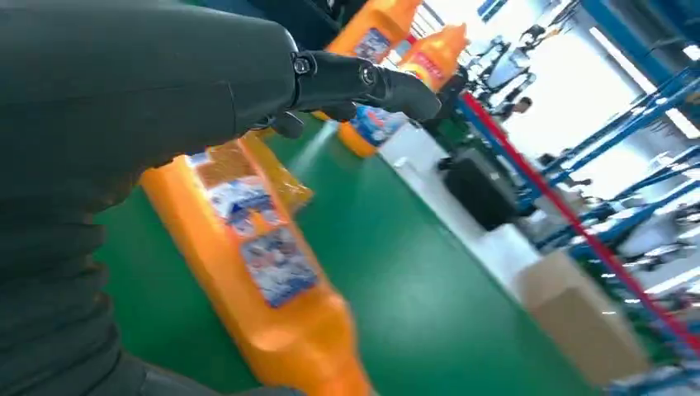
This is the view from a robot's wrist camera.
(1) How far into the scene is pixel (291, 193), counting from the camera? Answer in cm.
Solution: approximately 39.9 centimeters
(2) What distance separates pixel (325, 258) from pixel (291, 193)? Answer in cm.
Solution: approximately 8.2 centimeters
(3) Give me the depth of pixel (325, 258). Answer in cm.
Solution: approximately 40.0 centimeters
